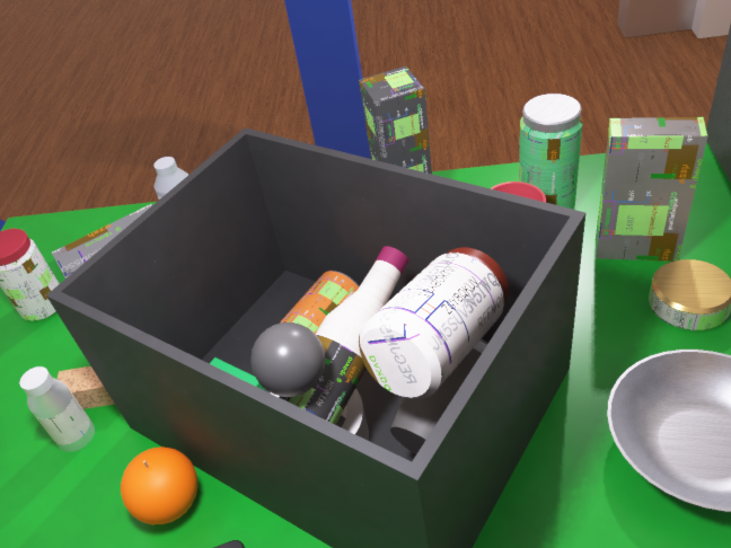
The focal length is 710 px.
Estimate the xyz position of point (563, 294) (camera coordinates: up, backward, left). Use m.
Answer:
(-0.019, -0.657, -0.180)

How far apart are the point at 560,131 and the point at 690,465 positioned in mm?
404

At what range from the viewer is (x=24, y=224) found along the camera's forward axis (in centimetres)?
112.8

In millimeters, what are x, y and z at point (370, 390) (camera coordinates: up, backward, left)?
(-131, -795, -5)

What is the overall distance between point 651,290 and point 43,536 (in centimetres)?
71.2

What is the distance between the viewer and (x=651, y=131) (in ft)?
2.546

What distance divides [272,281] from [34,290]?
0.315 m

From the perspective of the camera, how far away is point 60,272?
102.7 centimetres

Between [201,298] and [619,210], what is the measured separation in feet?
1.642

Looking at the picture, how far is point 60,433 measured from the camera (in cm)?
76.5

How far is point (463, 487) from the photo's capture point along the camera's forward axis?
0.566m

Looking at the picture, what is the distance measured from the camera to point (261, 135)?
80.3 cm

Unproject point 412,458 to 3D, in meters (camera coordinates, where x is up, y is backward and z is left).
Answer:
(-0.189, -0.726, -0.048)

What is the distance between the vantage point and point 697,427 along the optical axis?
71.0cm

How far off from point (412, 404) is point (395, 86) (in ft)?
1.345

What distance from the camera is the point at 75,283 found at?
66.5cm

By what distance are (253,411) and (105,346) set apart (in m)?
0.191

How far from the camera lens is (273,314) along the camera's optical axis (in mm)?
902
